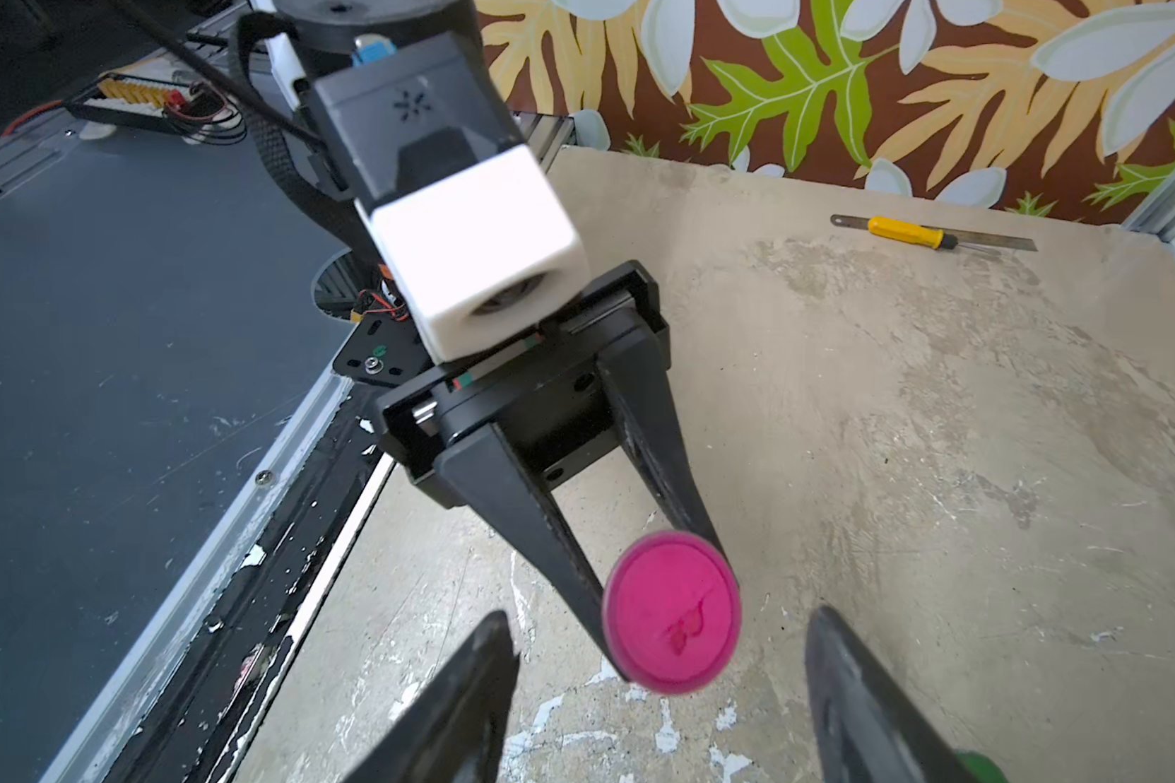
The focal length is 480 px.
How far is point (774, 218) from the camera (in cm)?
52.7
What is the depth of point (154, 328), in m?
0.402
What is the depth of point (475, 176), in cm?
8.3
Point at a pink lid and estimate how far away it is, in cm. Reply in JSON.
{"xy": [671, 593], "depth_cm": 11.3}
